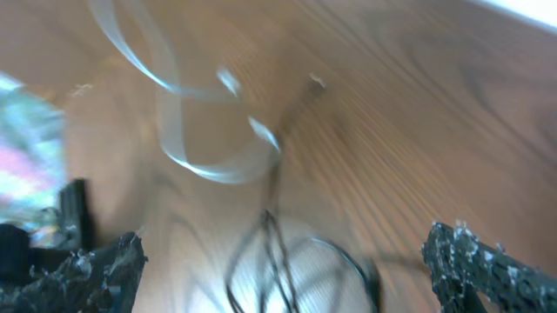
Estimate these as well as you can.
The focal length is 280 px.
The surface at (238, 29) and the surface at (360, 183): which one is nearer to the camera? the surface at (360, 183)
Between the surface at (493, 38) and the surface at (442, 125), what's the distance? roughly 14.5 centimetres
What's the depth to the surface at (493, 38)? roughly 37.2 centimetres
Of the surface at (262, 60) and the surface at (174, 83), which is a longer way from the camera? the surface at (174, 83)
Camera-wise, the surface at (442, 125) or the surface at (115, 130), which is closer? the surface at (442, 125)
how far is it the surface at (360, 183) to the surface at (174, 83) roughly 47.8 centimetres
